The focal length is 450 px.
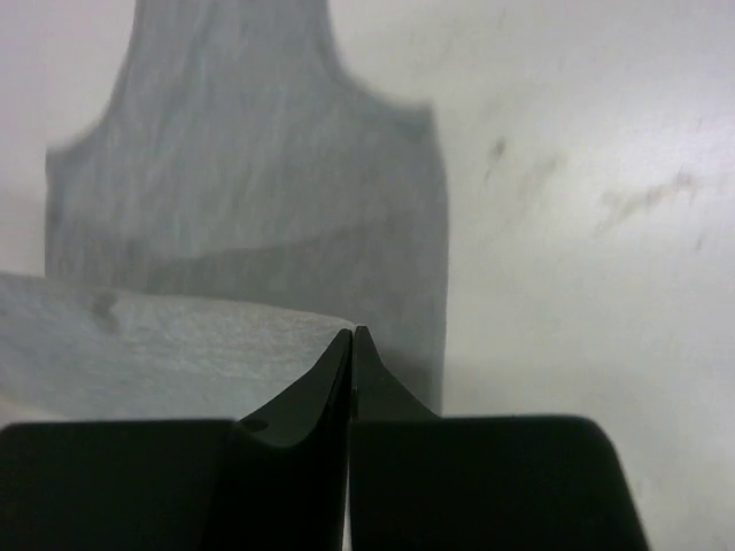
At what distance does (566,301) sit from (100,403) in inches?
15.86

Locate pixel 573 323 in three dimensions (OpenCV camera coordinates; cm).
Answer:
(11.5, 2.5, 25.3)

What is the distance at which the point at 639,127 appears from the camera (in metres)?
0.24

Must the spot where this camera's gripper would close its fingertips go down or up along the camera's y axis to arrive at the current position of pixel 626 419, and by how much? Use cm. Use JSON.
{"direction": "down", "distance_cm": 5.7}

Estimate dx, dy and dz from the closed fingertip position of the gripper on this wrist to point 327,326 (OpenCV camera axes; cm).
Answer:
(-2.4, 1.4, 16.7)

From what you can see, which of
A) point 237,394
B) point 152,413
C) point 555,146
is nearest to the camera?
point 555,146

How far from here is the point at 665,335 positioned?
0.23 meters

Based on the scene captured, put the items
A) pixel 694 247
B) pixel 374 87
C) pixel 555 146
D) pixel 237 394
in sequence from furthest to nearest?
pixel 237 394, pixel 374 87, pixel 555 146, pixel 694 247

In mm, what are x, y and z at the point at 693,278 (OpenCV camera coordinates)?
(166, -1, 230)

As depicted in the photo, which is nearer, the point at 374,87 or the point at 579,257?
the point at 579,257

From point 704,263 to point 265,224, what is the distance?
0.28 metres

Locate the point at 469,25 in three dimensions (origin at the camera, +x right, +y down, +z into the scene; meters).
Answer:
(0.062, -0.157, 0.277)

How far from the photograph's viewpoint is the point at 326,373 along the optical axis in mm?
104

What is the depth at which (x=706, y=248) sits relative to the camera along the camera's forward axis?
0.23 m

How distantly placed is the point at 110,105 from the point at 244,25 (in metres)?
0.16

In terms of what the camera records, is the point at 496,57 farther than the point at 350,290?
No

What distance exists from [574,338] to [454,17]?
20.9 cm

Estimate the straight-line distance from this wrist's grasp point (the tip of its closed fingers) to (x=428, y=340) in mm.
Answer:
147

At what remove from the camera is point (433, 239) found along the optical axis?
28.7 centimetres

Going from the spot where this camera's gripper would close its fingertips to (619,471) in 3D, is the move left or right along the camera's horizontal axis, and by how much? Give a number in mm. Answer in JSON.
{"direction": "right", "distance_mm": 23}

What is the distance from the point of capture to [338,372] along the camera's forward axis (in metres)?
0.11

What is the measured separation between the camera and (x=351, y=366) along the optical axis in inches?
4.48

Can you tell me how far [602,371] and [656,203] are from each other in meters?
0.09

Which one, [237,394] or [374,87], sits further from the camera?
[237,394]

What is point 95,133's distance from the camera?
0.43 metres

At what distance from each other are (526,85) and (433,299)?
139 millimetres

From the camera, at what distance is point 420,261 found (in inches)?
11.44
